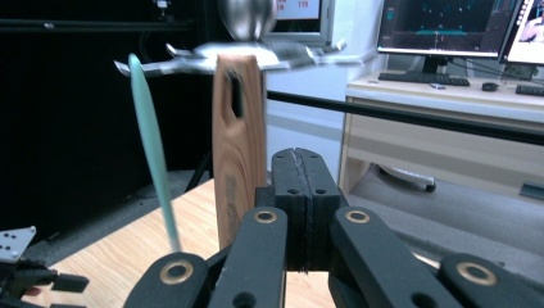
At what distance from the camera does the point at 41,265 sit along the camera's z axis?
380 mm

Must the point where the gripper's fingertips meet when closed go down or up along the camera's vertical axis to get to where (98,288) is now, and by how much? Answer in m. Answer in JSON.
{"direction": "down", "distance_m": 0.225}

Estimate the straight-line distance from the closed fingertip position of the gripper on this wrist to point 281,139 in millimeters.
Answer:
1710

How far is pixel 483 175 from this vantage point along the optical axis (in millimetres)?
1246

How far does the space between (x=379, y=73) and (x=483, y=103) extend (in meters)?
0.674

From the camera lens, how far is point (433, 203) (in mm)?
1715

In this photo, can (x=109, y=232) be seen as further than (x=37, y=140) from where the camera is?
Yes

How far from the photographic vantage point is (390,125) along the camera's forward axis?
1.418 metres

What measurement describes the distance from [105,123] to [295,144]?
3.488ft

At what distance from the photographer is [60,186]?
132.7 centimetres

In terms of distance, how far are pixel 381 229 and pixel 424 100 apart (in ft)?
4.462

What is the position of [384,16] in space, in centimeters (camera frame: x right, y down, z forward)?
(65.1, -79.4, 159.8)

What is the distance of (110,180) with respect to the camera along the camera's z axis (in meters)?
1.526

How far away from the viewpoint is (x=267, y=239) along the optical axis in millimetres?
61

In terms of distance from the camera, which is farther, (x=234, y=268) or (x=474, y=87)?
(x=474, y=87)

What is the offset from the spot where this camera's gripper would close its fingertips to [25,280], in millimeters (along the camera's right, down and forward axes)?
(-323, 155, 242)

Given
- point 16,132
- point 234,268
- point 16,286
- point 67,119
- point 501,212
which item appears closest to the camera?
point 234,268

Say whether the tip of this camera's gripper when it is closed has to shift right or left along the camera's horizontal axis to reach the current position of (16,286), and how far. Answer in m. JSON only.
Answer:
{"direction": "left", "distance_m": 0.328}

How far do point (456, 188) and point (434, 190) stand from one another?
0.537ft

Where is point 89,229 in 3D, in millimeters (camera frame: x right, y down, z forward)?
(-1001, 414, 1520)

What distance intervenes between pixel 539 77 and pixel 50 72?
2461 mm

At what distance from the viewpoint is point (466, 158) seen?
4.140 feet

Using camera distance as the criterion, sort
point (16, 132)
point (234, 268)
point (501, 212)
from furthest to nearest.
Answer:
point (501, 212)
point (16, 132)
point (234, 268)

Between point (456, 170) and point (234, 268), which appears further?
point (456, 170)

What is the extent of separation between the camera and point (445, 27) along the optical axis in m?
1.446

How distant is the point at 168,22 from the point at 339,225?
1581 mm

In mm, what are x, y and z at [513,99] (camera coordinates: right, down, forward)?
(1005, -225, 1147)
